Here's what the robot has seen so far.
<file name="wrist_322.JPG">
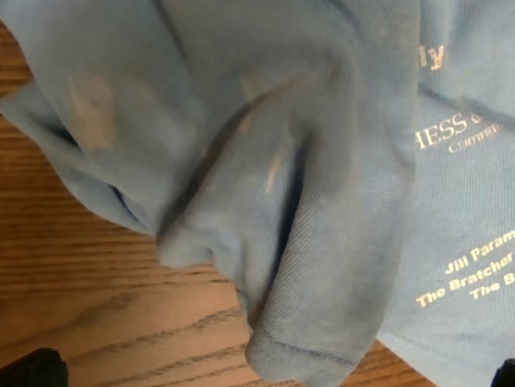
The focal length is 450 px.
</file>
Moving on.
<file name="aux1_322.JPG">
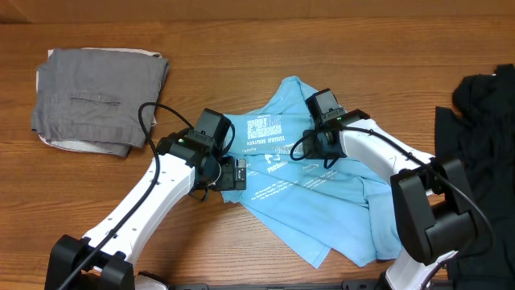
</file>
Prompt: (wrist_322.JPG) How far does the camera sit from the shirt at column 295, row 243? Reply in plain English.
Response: The estimated depth of the shirt at column 295, row 243 from the camera is 12.0 centimeters.

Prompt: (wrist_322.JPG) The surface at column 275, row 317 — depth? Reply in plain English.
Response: The distance between the lens and the surface at column 275, row 317 is 12.6 centimeters.

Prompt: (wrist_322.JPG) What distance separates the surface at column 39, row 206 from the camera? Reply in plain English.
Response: Looking through the camera, the surface at column 39, row 206 is about 15.3 centimeters away.

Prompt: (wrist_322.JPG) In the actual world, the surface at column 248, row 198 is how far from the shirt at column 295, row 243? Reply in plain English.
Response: In the real scene, the surface at column 248, row 198 and the shirt at column 295, row 243 are separated by 1.8 centimeters, point to point.

